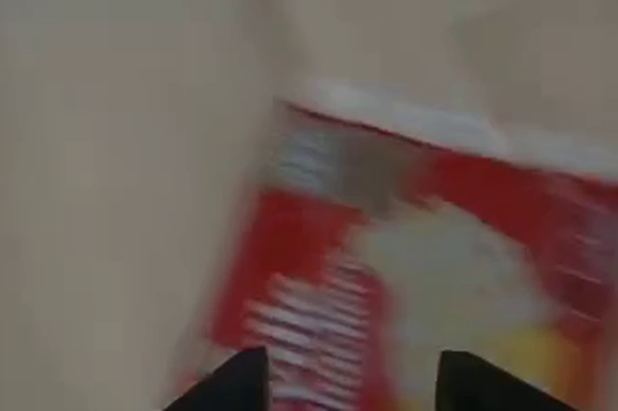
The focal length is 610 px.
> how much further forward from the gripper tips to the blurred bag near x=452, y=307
5.8 cm in the pointing direction.
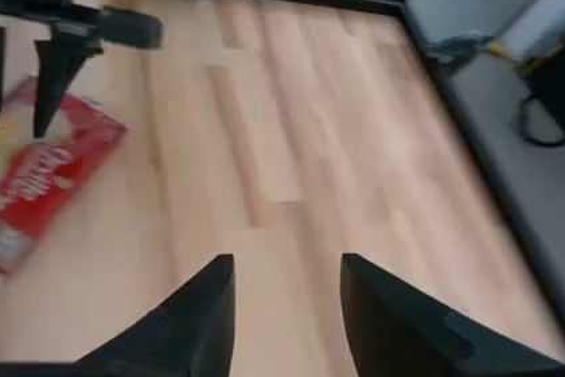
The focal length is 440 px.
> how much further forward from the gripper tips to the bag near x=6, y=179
22.3 cm in the pointing direction.
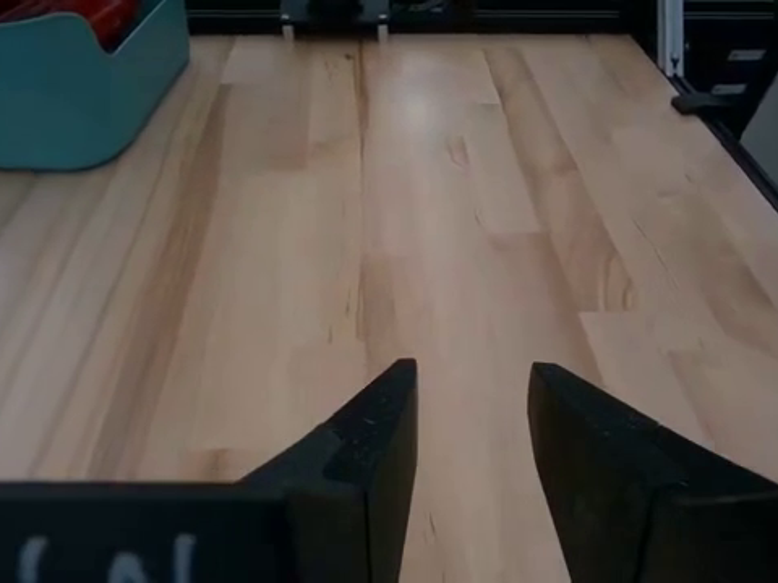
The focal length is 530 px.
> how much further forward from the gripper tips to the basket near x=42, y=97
28.9 cm in the pointing direction.
